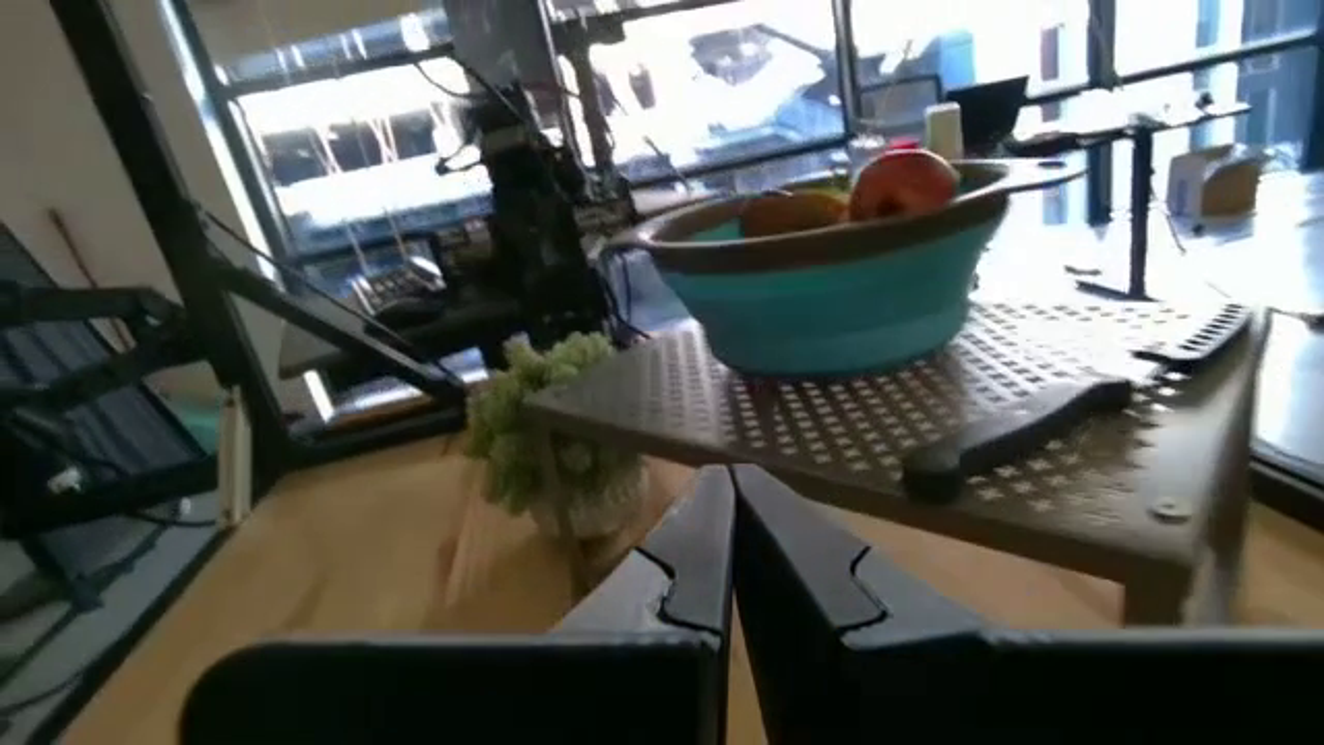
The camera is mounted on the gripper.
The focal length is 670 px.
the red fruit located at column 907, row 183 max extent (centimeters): 4.4
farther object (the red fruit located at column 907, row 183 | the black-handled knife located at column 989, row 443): red fruit
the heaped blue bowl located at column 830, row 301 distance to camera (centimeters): 28.5
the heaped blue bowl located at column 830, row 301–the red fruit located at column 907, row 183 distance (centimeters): 5.7
